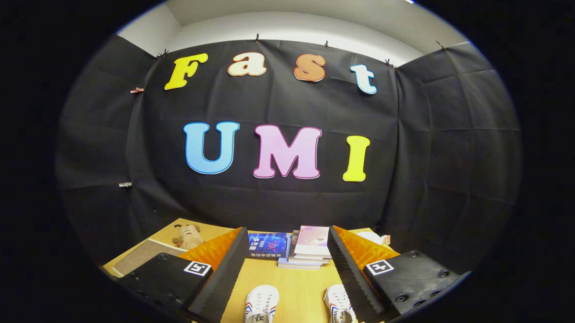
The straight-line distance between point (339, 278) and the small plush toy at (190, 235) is 25.1 inches.
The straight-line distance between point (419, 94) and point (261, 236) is 59.4 inches.
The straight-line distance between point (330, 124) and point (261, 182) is 22.3 inches.
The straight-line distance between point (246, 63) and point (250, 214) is 43.4 inches.
